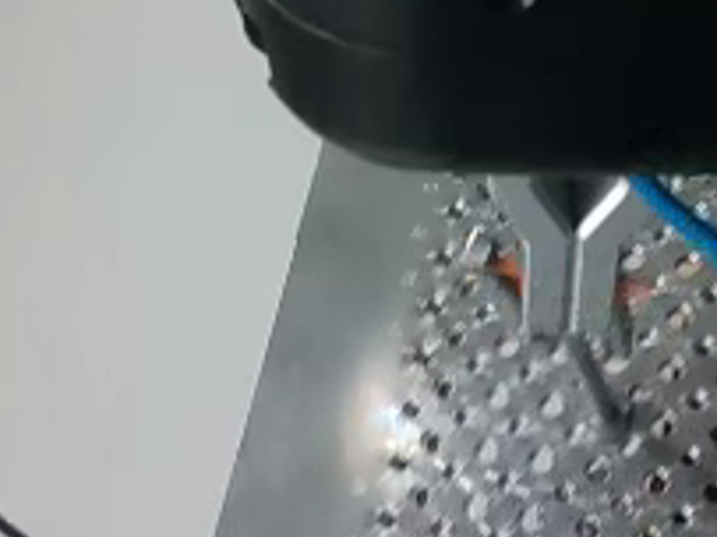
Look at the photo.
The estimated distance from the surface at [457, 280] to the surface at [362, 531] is 9.6 centimetres.
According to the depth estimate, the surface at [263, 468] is 40.0 centimetres from the camera.
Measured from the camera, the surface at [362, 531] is 38.1 centimetres away.
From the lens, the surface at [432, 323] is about 39.9 centimetres away.
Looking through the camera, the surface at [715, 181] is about 38.4 centimetres away.
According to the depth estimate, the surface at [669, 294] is 37.5 centimetres from the camera.
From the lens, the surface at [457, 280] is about 40.2 centimetres away.
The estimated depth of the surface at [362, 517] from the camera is 38.3 centimetres.
